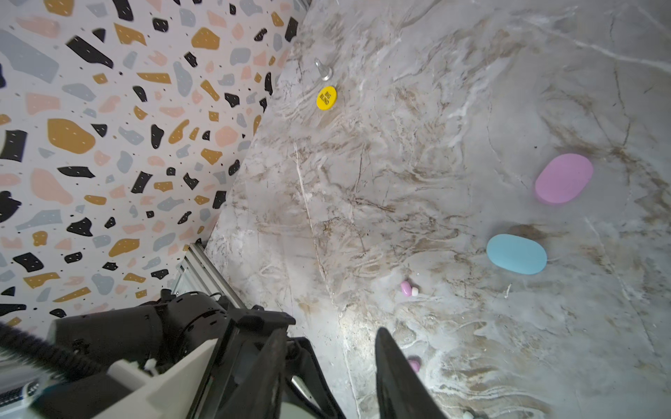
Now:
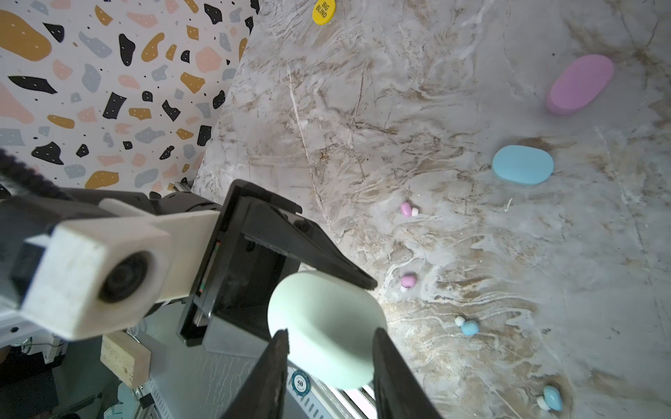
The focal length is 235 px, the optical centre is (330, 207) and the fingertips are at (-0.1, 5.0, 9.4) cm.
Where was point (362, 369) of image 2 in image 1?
out of view
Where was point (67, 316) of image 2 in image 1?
out of view
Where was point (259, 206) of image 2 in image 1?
[248, 346]
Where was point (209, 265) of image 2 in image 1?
[201, 401]
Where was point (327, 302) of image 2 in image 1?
out of view
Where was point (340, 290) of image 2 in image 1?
out of view
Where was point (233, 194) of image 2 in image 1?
[229, 324]
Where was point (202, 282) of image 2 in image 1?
[195, 416]
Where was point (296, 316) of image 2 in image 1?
out of view
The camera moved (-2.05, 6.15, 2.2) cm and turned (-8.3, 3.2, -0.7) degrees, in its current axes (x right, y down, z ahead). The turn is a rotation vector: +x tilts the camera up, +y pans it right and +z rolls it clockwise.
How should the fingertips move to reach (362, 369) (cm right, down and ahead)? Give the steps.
In image 1: out of view, so can't triangulate
Depth ~ 10.2 cm
Right of the camera ~ 1.4 cm
Down from the camera ~ 6.6 cm
Offset = (right, down, depth) - fingertips = (1.4, 6.6, 10.2) - (-0.1, 5.0, 9.4) = (1.5, 1.6, 0.8) cm
Between the fingers? maybe
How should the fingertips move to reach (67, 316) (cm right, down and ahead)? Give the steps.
In image 1: out of view, so can't triangulate
Depth ~ 7.6 cm
Right of the camera ~ -8.6 cm
Down from the camera ~ 3.3 cm
Offset = (right, down, depth) - fingertips = (-8.6, 3.3, 7.6) - (-0.1, 5.0, 9.4) = (-8.5, -1.7, -1.8) cm
Between the fingers? no
